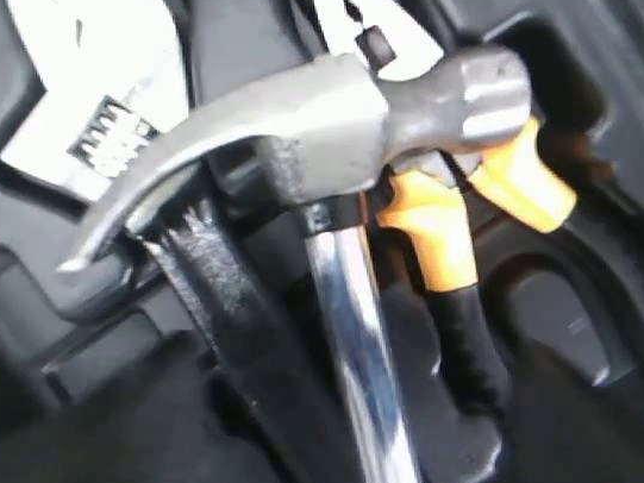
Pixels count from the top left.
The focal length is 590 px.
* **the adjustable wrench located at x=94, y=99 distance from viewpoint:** 0.13 metres
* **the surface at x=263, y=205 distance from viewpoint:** 0.14 metres
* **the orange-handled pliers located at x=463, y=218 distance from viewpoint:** 0.14 metres
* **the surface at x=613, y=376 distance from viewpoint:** 0.15 metres
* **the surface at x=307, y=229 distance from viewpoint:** 0.12 metres
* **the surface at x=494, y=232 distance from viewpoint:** 0.14 metres
